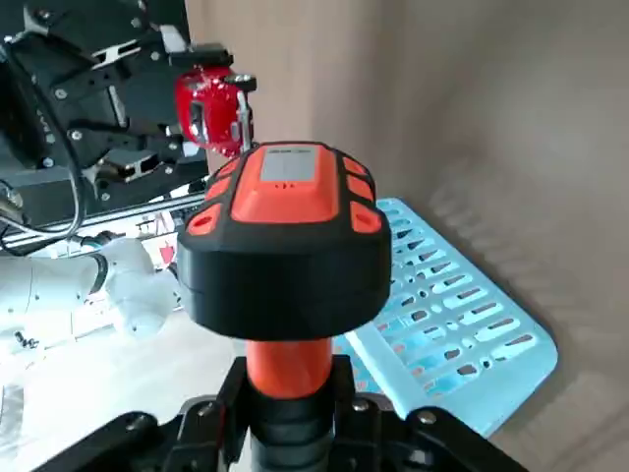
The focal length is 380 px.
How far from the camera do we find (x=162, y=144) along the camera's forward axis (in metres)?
0.333

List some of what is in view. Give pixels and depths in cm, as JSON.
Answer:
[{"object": "red car", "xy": [210, 107], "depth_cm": 28.8}]

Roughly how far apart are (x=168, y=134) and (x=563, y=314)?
374mm

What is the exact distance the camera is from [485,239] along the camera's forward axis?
37.6cm

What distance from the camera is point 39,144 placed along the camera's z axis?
280 millimetres

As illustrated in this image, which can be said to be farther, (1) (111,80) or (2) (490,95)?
(2) (490,95)

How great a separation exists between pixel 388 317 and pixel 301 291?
0.815 feet

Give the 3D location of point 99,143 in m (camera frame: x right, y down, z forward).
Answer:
(-0.173, -0.076, 0.303)

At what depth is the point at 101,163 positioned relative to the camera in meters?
0.330

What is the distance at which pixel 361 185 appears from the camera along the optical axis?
0.464 ft

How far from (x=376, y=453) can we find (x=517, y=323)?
1.000ft

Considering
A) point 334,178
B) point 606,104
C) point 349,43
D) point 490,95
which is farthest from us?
point 349,43

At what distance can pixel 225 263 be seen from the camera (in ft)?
0.342

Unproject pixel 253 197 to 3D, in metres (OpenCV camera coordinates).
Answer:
(-0.020, -0.013, 0.123)

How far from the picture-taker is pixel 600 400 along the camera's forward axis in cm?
31.3

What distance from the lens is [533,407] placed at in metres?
0.378

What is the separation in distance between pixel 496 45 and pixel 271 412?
0.328m

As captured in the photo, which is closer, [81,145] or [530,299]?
[81,145]
